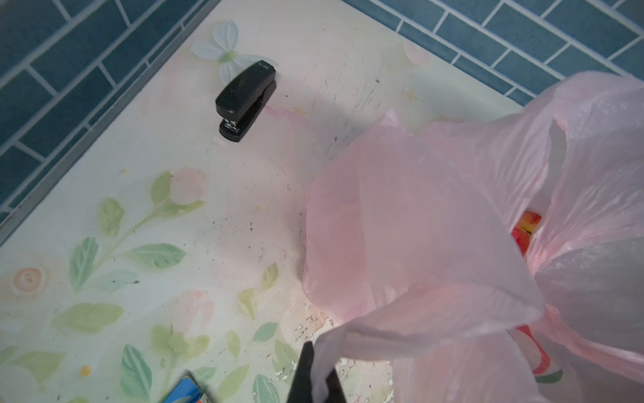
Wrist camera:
At full length, the black stapler at x=246, y=99 measures close to 0.106 metres.
Width-wise, the black stapler at x=246, y=99 comes in at 0.053 metres.
